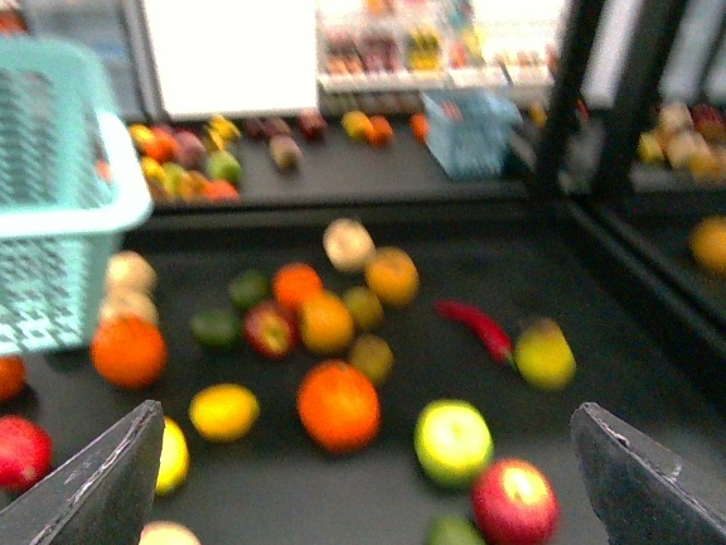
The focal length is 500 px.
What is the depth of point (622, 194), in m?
1.10
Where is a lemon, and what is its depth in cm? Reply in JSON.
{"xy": [223, 410], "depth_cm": 61.6}
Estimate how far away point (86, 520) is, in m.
0.07
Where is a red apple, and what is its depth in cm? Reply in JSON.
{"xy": [514, 501], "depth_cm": 48.7}
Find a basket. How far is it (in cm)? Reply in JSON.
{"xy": [29, 173], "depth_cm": 58.5}
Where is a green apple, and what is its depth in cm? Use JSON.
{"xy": [453, 435], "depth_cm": 56.0}
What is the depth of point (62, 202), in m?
0.62
